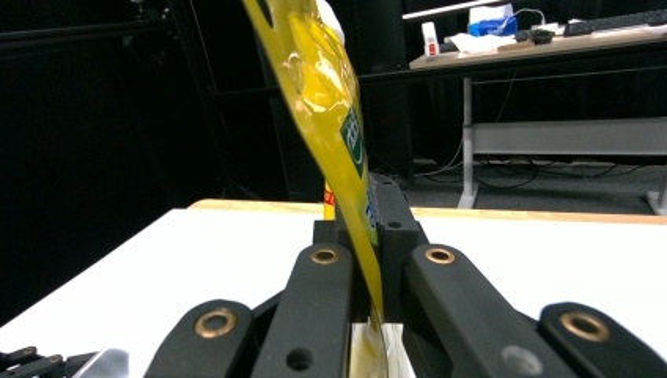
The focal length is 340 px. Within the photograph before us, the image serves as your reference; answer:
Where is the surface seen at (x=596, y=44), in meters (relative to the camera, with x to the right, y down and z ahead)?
(0.692, -0.376, 0.889)

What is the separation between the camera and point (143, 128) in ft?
4.287

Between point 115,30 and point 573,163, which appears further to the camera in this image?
point 573,163

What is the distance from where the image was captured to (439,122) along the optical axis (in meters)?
1.940

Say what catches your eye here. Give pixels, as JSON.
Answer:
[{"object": "pouch", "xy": [331, 103]}]

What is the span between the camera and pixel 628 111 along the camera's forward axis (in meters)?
1.493

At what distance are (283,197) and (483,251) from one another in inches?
54.05

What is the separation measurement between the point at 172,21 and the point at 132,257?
116.3cm

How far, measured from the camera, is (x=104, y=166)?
1172 mm

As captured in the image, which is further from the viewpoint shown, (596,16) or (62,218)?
(596,16)

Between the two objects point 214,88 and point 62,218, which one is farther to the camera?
point 214,88

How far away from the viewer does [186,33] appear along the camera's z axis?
1.336 metres

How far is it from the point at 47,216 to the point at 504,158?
2065 mm

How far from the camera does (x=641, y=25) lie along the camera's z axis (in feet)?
3.321

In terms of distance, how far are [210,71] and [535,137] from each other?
145.9cm

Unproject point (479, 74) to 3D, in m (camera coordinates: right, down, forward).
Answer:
(0.437, -0.340, 1.018)

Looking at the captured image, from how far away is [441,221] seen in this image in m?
0.465

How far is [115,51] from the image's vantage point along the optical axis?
3.954 feet
